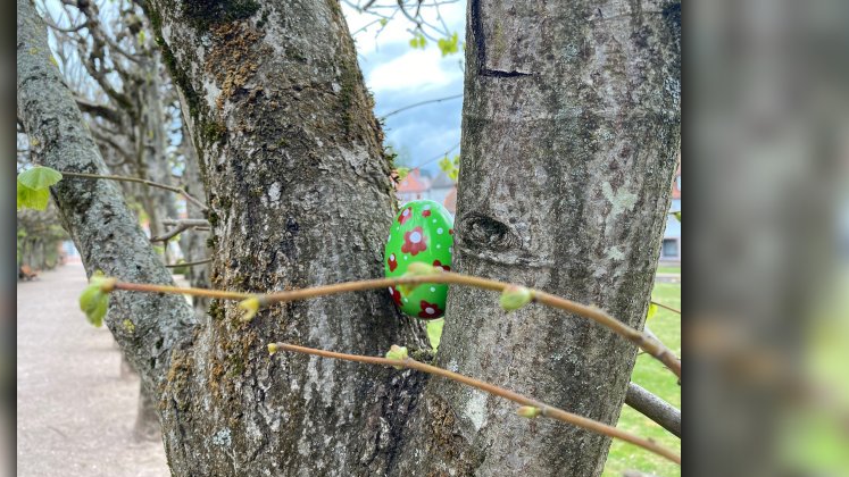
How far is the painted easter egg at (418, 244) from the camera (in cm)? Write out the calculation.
Endpoints: (422, 199), (415, 318)
Actual size ≈ 6.8 cm
Apparent size = √((422 − 415)² + (318 − 199)²) = 119 px
Focal length ≈ 660 px
Distance from the camera = focal length × actual size / apparent size = 660 × 6.8 / 119 = 37.7 cm
